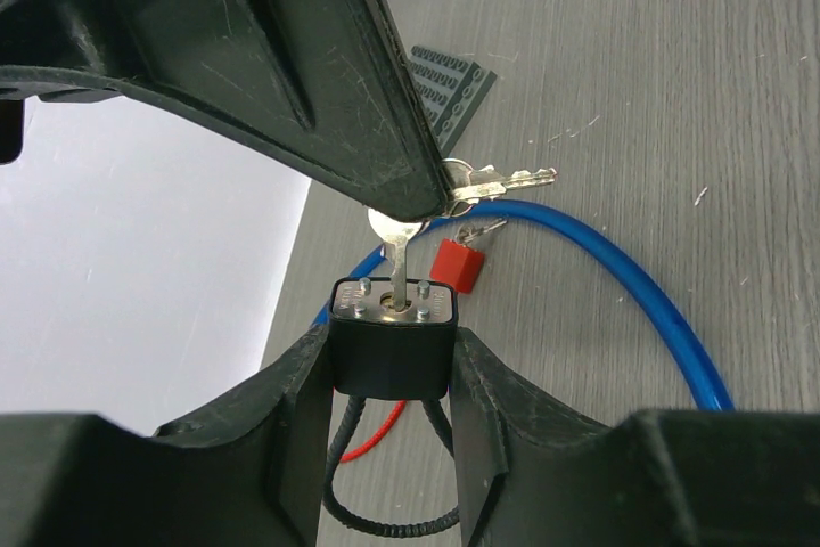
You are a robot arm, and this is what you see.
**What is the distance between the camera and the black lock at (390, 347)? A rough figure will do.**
About 13 centimetres.

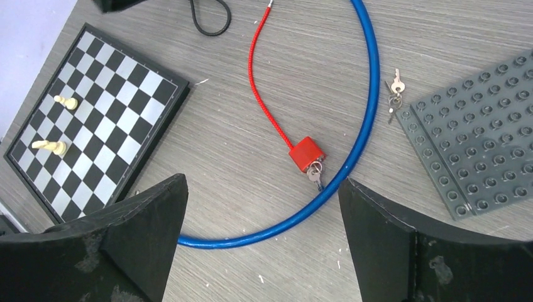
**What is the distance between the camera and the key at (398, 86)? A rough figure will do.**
About 32 centimetres.

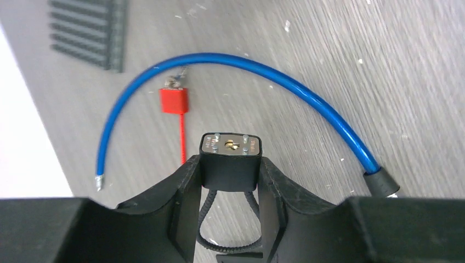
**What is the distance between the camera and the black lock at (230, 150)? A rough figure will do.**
About 12 centimetres.

